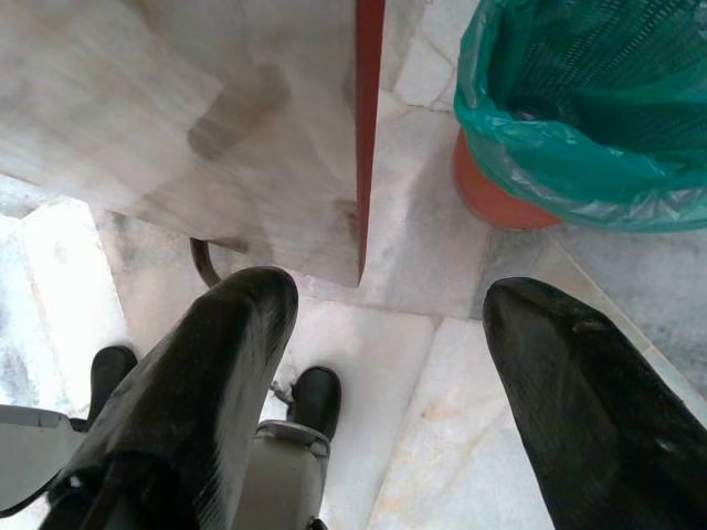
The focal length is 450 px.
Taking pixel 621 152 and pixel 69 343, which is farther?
pixel 69 343

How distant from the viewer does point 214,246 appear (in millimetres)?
660

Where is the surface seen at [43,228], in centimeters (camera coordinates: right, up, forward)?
(-47.5, 5.4, 68.5)

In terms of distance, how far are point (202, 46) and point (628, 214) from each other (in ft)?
1.298

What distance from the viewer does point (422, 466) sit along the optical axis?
61.8 cm

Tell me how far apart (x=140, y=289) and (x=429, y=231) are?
0.437 meters

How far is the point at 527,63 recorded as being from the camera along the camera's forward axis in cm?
54.9

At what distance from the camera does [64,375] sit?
0.658m

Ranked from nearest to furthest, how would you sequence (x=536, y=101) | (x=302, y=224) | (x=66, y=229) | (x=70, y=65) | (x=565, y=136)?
(x=70, y=65), (x=302, y=224), (x=565, y=136), (x=536, y=101), (x=66, y=229)

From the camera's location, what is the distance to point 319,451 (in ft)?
1.320

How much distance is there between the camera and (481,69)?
40.0cm

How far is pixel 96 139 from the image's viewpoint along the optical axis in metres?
0.189

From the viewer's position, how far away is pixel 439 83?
26.72 inches

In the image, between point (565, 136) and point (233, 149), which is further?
point (565, 136)

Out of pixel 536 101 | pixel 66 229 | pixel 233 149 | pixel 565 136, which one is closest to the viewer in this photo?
pixel 233 149

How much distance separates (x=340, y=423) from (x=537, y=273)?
35.5cm

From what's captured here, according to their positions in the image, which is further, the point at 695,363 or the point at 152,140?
the point at 695,363

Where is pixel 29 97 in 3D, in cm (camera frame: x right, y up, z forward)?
(-11.4, 5.9, 15.7)

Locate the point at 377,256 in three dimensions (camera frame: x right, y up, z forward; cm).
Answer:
(3.8, 0.8, 65.5)

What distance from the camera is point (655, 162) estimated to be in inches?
16.77

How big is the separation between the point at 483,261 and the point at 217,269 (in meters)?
0.390

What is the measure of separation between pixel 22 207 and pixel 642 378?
843 millimetres

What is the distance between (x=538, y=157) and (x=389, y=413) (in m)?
0.405
